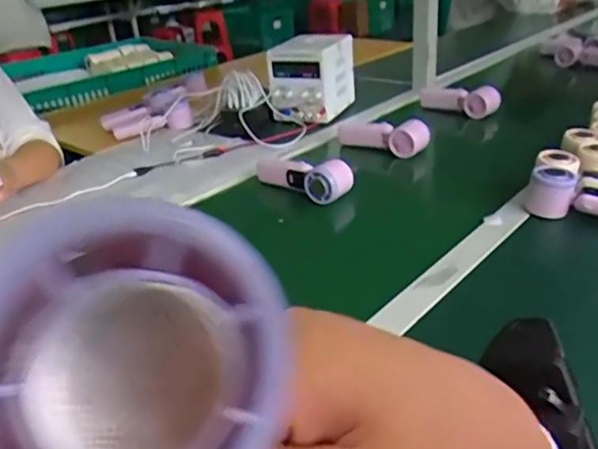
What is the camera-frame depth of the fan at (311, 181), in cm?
91.4
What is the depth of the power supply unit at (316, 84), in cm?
126.7
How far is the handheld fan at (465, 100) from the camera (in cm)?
123.2
